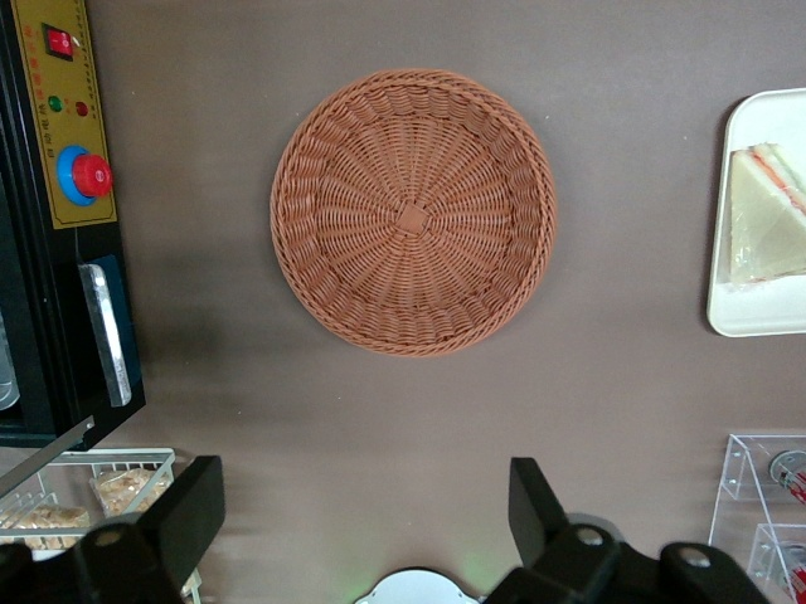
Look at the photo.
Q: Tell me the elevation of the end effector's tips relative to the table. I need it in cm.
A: 41.7cm
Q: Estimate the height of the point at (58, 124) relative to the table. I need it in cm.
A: 8.6cm
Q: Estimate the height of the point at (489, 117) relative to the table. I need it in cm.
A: 4.6cm
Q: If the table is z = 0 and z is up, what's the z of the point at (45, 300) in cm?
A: 13.5cm
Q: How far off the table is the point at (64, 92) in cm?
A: 6.8cm
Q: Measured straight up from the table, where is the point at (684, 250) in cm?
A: 0.0cm
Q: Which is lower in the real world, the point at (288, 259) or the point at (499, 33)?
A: The point at (499, 33)
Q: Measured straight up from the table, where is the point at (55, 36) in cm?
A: 6.7cm
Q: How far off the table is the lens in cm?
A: 55.7cm
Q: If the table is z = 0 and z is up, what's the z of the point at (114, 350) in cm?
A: 10.9cm
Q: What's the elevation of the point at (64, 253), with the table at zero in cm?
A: 11.0cm
